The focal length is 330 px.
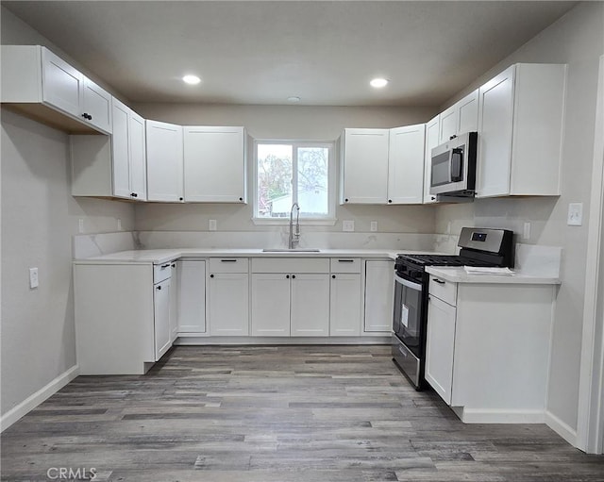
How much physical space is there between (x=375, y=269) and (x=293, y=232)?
1.06 m

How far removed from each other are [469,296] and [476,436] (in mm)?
824

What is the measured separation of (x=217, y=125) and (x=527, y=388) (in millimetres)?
3629

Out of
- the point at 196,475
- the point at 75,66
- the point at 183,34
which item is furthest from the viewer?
the point at 75,66

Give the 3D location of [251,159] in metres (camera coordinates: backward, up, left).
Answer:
(-3.82, 0.94, 0.59)

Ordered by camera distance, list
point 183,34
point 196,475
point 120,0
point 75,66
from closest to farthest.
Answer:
point 196,475, point 120,0, point 183,34, point 75,66

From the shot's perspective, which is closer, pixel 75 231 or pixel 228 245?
pixel 75 231

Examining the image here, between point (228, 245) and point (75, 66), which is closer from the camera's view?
point (75, 66)

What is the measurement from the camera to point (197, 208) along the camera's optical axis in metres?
3.79

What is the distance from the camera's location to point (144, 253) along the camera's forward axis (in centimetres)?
316

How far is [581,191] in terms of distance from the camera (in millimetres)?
1856

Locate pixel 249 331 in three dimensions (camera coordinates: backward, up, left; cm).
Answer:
(-331, -91, 53)

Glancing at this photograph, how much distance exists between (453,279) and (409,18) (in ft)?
5.51

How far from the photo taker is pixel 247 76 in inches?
117

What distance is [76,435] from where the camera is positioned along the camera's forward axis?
1.93 metres

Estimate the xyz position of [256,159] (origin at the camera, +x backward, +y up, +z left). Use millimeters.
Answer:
(-3836, 945, 533)

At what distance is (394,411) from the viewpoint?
2197mm

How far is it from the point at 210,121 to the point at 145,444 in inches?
123

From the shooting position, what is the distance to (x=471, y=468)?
1698mm

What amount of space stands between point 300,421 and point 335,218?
7.52 feet

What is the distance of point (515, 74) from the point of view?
199 centimetres

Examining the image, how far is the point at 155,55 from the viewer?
8.45ft
